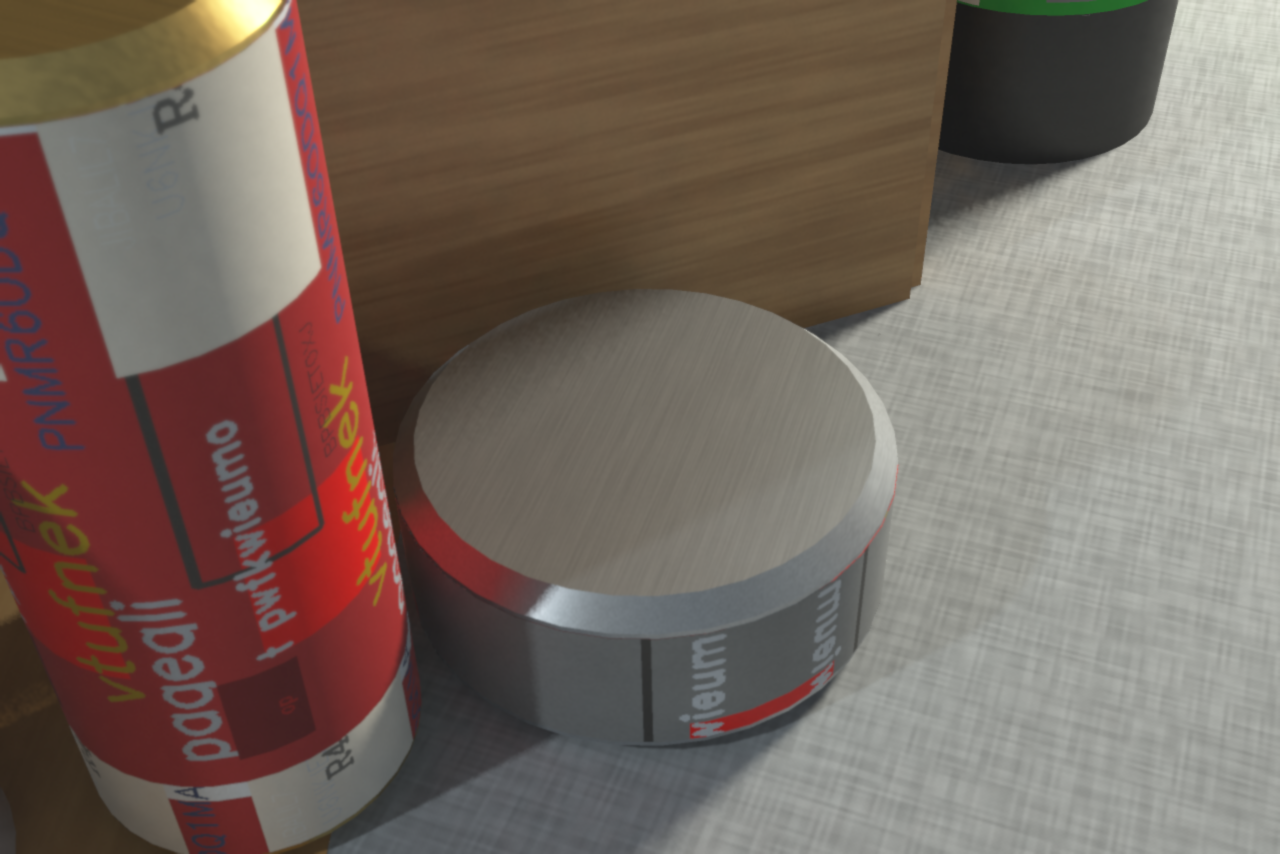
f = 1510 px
Guess how far the can seen at (x=646, y=514) is from the lens. Round it.

Depth: 24 cm.

Guess how far the spot at (x=870, y=204) is from the lens. Round it.

Depth: 31 cm.

Guess how far the spot at (x=616, y=421) is from the lens. Round it.

Depth: 25 cm.

